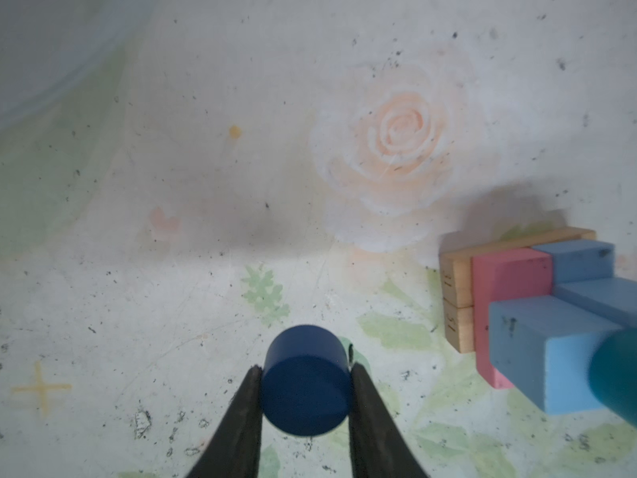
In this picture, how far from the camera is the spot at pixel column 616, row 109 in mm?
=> 148 millimeters.
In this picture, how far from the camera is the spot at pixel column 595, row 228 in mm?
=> 159 millimeters.
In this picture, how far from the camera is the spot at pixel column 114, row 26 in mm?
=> 123 millimeters.
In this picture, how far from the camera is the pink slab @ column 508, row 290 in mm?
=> 128 millimeters.
